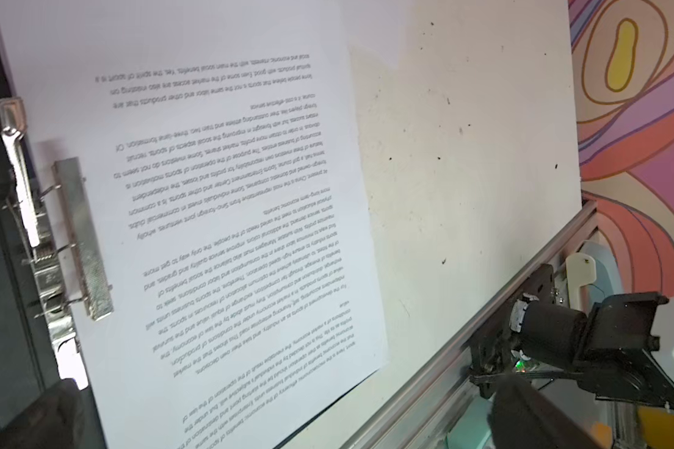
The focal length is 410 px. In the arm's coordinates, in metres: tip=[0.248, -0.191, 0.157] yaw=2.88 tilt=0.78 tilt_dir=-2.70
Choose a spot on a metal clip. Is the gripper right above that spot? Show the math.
Metal clip: at (86, 238)
Spot straight below the gripper: (107, 279)
Error right in the picture ≈ -0.014 m
Error up in the picture ≈ 0.023 m
Picture right, in the arm's axes = (cos(yaw), sin(yaw)) = (cos(2.88), sin(2.88)) = (-0.966, 0.259)
Picture up, in the arm's axes = (-sin(yaw), cos(yaw)) = (-0.259, -0.966)
Move = error right × picture right + error up × picture up = -0.014 × (-0.966, 0.259) + 0.023 × (-0.259, -0.966) = (0.008, -0.026) m
New position = tip + move = (0.248, -0.191) + (0.008, -0.026) = (0.256, -0.217) m
Distance to move = √(0.008² + (-0.026)²) = 0.027 m
Lined up (within 0.02 m)? 0.027 ≥ 0.02, so no
